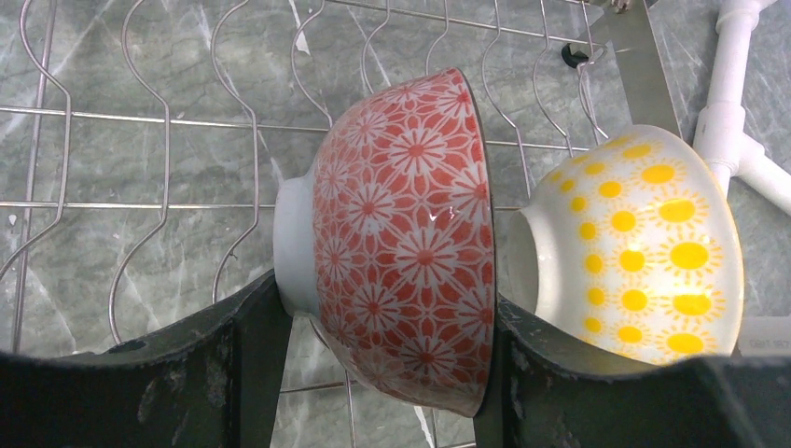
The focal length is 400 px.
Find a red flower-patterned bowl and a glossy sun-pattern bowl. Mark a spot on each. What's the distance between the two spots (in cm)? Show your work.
Red flower-patterned bowl: at (385, 221), depth: about 9.2 cm
Glossy sun-pattern bowl: at (627, 273), depth: about 14.4 cm
Difference in the image plane: about 8.8 cm
Depth difference = 14.4 - 9.2 = 5.2 cm
Total distance = sqrt(difference in the image plane^2 + depth difference^2) = sqrt(8.8^2 + 5.2^2) = 10.2 cm
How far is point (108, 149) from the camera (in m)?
0.216
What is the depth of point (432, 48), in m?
0.299
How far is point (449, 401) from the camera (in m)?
0.075
